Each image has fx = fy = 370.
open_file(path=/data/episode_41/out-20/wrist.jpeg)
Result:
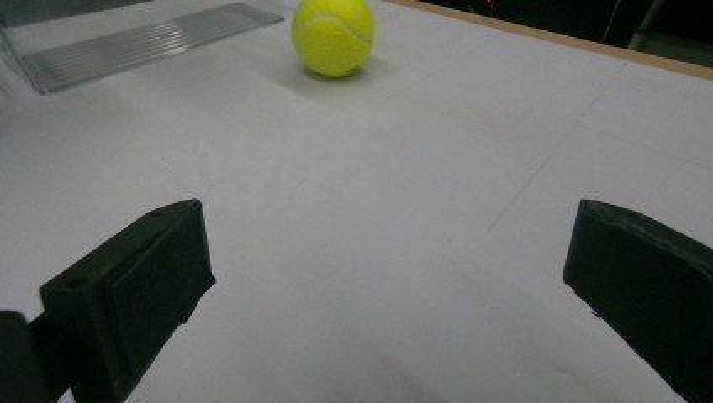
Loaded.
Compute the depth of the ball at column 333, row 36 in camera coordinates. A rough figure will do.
0.26 metres
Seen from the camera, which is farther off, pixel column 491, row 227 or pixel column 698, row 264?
Pixel column 491, row 227
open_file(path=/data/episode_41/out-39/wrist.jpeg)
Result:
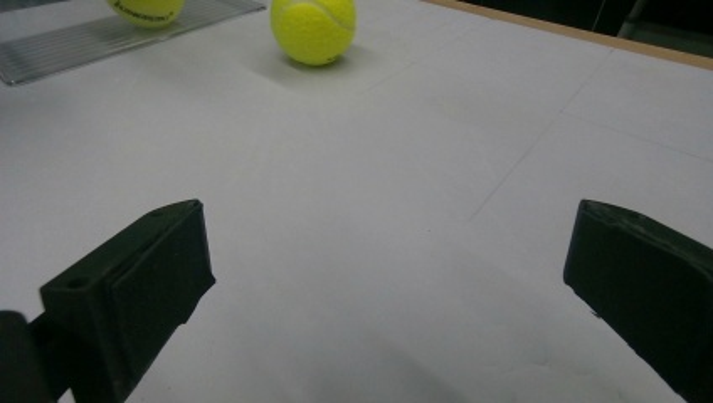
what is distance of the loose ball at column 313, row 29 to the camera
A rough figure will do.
0.26 metres
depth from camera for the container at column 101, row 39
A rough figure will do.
0.33 metres
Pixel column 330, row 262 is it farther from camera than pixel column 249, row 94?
No
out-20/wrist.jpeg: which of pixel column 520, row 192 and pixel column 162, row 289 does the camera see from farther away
Pixel column 520, row 192
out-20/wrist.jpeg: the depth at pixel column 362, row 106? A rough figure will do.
0.27 metres
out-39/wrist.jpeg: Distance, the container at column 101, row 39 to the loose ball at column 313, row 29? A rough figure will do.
0.21 metres
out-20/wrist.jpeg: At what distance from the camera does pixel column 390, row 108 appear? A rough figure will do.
0.27 metres
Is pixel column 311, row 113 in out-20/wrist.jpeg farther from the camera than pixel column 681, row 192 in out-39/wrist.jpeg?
Yes
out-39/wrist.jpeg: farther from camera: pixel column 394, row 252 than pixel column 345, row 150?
No
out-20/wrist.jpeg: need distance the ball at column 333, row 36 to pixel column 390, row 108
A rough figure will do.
0.07 metres
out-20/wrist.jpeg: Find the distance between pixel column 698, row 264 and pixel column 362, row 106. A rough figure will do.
0.23 metres
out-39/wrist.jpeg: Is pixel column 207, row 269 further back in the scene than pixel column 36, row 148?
No
